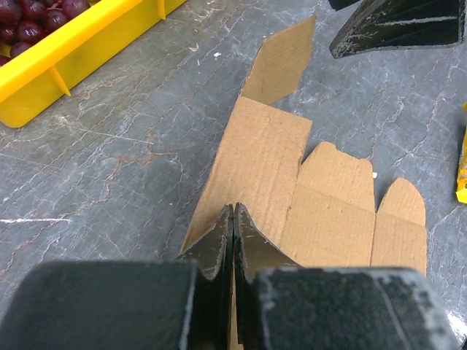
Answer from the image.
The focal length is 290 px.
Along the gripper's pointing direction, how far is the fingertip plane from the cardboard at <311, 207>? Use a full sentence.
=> The axial distance from the jaws to the cardboard at <311, 207> is 62 mm.
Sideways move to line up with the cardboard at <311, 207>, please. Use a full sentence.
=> The arm's lateral step to align the jaws with the cardboard at <311, 207> is 69 mm right.
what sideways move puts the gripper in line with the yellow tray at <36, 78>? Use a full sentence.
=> The left-right offset of the yellow tray with respect to the end effector is 144 mm left.
